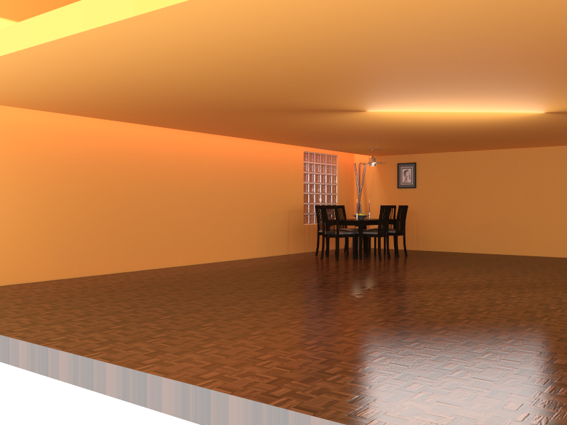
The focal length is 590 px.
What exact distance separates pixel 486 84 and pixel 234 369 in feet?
9.65

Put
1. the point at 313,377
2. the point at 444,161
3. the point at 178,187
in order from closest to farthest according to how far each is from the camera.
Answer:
the point at 313,377 < the point at 178,187 < the point at 444,161

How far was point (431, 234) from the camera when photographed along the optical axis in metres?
10.4

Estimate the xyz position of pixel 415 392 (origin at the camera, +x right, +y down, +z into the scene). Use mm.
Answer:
(562, 769, 2540)

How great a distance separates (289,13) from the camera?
111 inches

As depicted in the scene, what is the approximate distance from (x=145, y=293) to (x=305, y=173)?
5.15m

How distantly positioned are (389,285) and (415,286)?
264 mm

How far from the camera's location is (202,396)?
2609 mm

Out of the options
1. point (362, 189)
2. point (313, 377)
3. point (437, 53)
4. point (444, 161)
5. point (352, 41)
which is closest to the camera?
point (313, 377)

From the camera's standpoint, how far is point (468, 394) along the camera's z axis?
2.51 m

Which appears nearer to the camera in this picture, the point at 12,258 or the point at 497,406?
the point at 497,406

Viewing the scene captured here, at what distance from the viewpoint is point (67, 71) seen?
4.07 m

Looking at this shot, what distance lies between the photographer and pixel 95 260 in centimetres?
675

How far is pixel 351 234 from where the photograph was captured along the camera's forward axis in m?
8.83

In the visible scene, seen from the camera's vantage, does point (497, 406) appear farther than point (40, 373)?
No

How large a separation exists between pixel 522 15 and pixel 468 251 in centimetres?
759

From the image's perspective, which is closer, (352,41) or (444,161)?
(352,41)

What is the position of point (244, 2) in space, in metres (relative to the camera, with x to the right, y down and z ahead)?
(-0.17, -0.95, 2.67)

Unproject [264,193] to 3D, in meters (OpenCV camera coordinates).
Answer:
(-0.29, -0.30, 9.16)

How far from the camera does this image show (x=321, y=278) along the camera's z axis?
257 inches

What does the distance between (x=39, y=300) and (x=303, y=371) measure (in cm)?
300

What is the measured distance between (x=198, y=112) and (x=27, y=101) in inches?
60.6

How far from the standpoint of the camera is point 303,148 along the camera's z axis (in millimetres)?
9998
